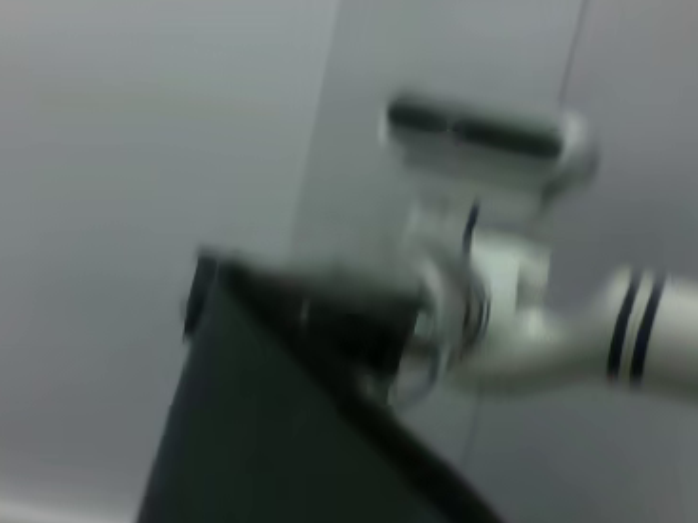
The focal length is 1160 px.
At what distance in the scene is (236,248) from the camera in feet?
2.658

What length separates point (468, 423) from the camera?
52.79 inches

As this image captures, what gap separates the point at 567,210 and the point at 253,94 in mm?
639

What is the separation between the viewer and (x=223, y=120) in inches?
30.91

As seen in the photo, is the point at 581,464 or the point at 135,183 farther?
the point at 581,464

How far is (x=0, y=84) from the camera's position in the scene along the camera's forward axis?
0.749 m

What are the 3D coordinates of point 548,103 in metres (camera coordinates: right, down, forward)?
(0.219, -0.174, 1.306)

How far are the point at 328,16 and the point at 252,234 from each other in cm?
15.8

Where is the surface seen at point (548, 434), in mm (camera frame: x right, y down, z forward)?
(231, 202, 1366)

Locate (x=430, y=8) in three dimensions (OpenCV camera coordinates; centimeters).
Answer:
(8.6, -26.9, 125.1)

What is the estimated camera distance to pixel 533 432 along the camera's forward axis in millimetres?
1362

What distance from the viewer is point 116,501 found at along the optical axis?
0.839 meters

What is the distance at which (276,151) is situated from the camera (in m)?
0.800

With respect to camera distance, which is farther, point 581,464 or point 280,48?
point 581,464

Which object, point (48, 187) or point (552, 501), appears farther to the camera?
point (552, 501)

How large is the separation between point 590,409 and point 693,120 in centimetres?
34.7

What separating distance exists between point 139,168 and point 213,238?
0.072m

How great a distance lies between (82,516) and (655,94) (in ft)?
2.672

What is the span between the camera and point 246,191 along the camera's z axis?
801mm

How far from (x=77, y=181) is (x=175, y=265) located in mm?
90

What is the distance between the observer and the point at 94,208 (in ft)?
2.561
